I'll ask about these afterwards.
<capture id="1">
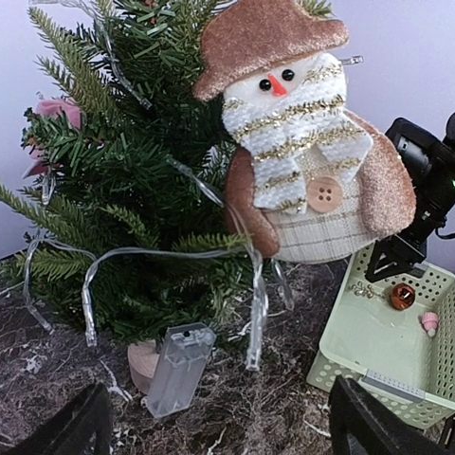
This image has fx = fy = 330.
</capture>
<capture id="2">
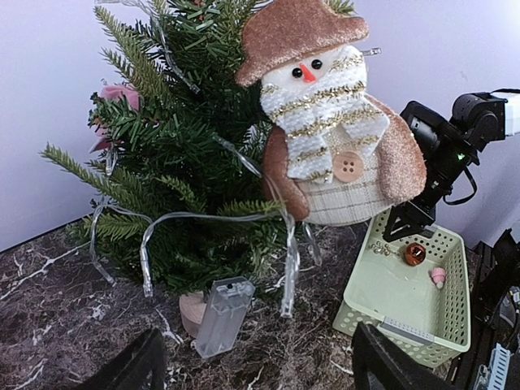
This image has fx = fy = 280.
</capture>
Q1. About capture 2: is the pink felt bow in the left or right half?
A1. left

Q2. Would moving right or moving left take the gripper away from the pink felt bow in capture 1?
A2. right

